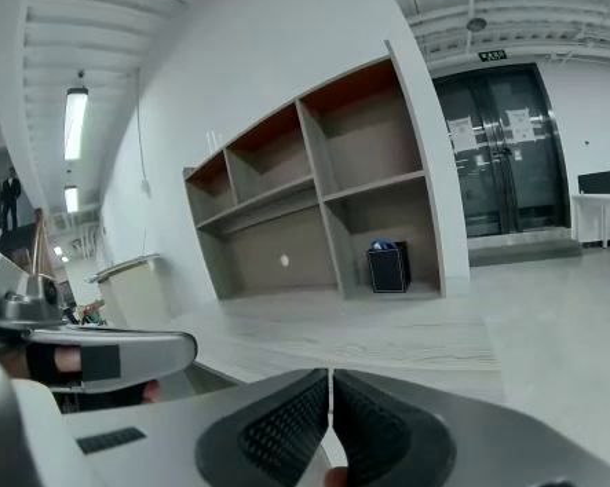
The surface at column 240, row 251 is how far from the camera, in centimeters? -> 91.8 cm.
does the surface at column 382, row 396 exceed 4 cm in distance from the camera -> Yes.
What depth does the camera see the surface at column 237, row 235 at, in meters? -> 0.908 m.
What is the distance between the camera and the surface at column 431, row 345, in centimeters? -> 25.6 cm.
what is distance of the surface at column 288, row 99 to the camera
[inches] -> 25.7 in.
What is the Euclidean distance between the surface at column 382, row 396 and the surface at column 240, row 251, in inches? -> 35.9 in.
